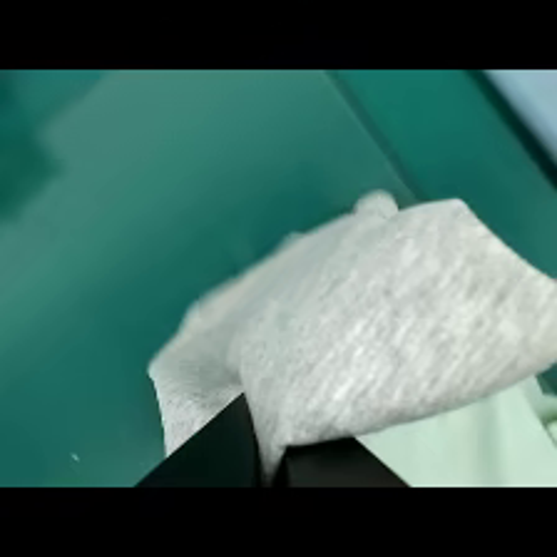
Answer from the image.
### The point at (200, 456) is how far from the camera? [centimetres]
11.7

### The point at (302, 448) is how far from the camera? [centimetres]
12.2

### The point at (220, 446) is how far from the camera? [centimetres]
12.2

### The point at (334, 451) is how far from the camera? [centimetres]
11.8

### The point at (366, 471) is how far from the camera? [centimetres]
10.9

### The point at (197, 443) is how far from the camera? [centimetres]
12.2

